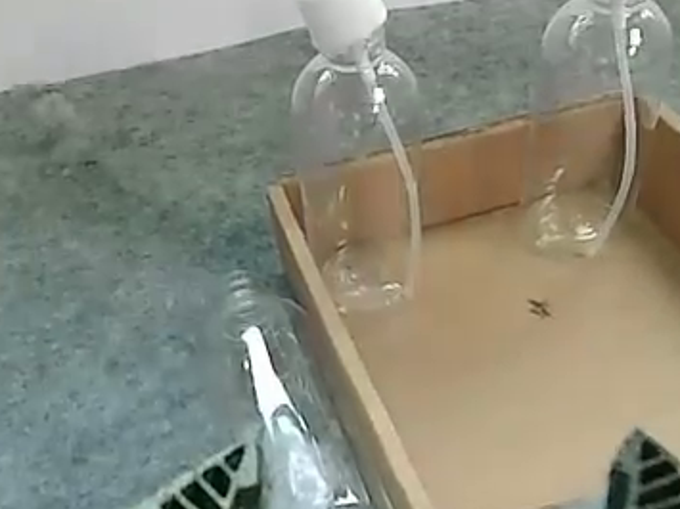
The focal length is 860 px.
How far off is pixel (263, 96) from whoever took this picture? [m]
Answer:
0.43
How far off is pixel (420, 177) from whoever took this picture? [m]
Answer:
0.30
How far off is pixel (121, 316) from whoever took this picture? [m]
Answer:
0.33
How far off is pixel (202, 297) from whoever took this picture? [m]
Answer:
0.33
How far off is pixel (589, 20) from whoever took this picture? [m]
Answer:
0.29
